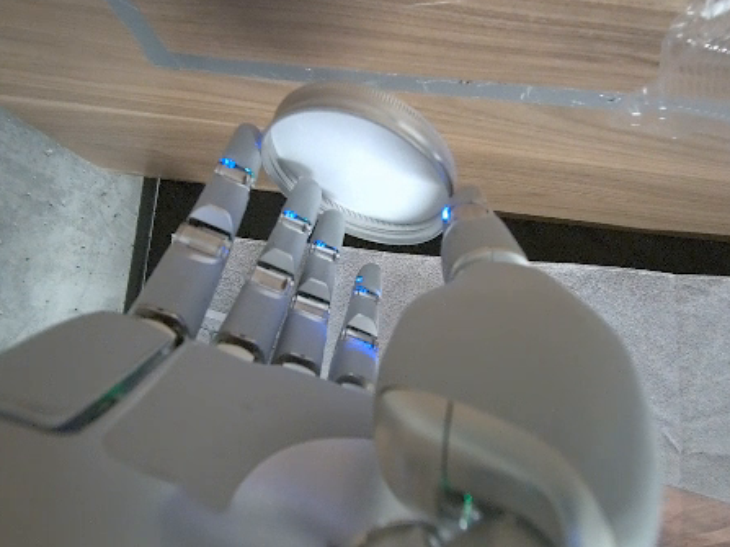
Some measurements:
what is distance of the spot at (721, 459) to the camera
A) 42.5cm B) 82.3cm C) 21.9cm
A) 42.5cm
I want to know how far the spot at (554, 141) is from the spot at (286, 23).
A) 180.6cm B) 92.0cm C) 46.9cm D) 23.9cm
D) 23.9cm
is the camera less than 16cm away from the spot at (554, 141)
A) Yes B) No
B) No
